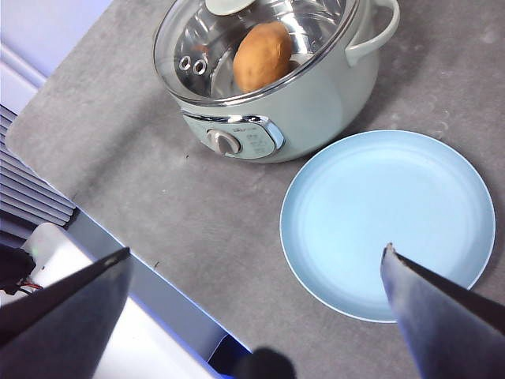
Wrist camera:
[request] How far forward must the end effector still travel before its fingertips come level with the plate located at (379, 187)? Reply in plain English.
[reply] 0.242 metres more.
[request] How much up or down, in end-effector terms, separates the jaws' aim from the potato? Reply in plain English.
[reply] Nudge it 0.069 metres up.
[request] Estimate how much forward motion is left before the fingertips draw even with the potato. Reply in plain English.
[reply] Around 0.314 metres to go.
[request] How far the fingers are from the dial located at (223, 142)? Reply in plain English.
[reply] Around 0.263 metres to the dial located at (223, 142).
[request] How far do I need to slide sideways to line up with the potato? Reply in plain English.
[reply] 0.007 metres to the right to line up with the potato.
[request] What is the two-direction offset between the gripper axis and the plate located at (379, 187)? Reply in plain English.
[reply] Aligning the claw with the plate located at (379, 187) in the gripper frame takes 0.131 metres to the right and 0.065 metres down.
